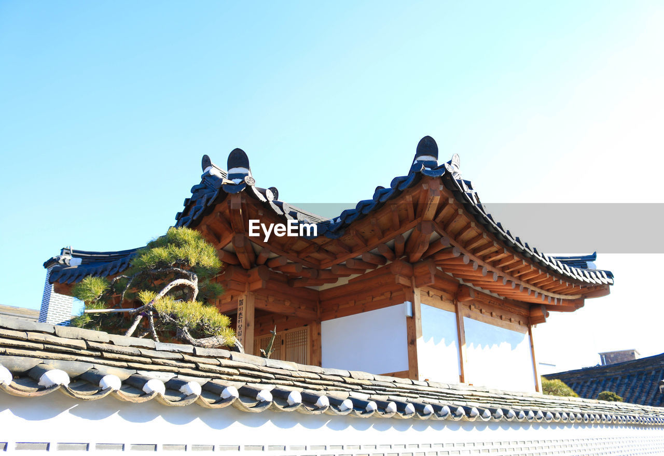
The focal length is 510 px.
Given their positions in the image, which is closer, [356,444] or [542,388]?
[356,444]

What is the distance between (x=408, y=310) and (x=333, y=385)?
3.56m

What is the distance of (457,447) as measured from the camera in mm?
5793

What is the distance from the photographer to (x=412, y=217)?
760 centimetres

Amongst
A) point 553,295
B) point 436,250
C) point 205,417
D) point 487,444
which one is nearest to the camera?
point 205,417

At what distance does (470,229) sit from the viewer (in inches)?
314

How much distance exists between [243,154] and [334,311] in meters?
3.56

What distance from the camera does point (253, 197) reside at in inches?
277

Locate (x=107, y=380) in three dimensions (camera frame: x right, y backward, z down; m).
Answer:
(-1.21, -2.78, 0.82)

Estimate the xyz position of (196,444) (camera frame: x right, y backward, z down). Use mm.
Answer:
(-886, -3359, 1414)

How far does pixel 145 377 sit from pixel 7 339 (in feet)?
2.92

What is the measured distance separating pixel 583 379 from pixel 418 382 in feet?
49.4

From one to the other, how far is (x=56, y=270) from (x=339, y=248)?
17.1 feet

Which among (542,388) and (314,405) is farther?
(542,388)

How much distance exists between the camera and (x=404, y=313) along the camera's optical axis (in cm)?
830

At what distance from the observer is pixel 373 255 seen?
8383mm

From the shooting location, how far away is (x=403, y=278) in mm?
8320

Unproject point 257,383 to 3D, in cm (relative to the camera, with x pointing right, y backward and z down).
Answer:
(-58, -404, 122)

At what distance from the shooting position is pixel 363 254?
326 inches

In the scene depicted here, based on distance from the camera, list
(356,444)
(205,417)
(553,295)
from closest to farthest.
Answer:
(205,417)
(356,444)
(553,295)

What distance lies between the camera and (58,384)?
2.58 m

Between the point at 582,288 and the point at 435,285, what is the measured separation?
4.52 metres
